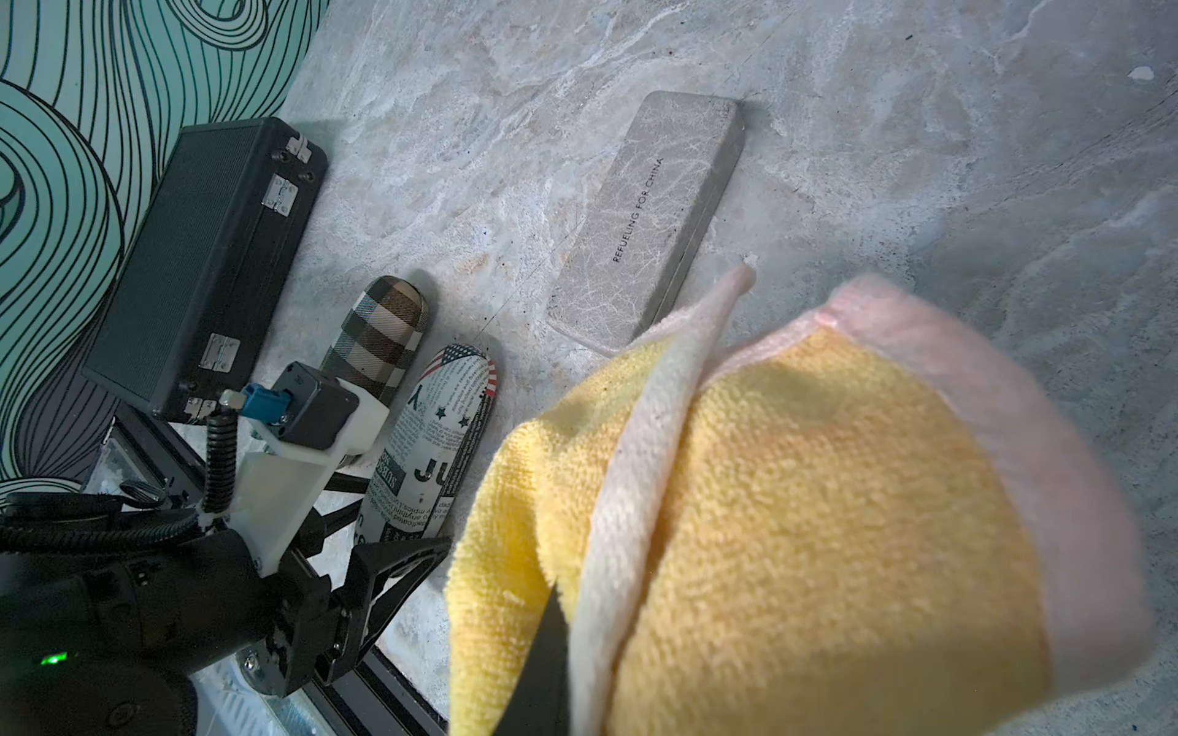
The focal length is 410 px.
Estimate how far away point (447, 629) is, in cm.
28.2
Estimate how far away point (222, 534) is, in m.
0.21
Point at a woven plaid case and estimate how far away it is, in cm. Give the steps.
Location: (382, 330)
Opposite edges: (346, 316), (416, 353)
Size in the image = √((416 − 346)² + (353 − 316)²) = 79 px
Physical size ≈ 6.1 cm
Distance from the camera = focal length × physical size / size in the image = 410 × 6.1 / 79 = 31.7 cm
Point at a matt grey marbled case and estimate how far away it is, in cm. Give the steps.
Location: (644, 223)
Opposite edges: (588, 347), (705, 96)
Size in the image = √((705 − 588)² + (347 − 96)²) = 277 px
Physical size ≈ 16.5 cm
Distance from the camera = focal length × physical size / size in the image = 410 × 16.5 / 277 = 24.4 cm
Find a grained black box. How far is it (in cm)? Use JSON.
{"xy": [204, 255], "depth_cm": 41.1}
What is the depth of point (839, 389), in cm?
7.7
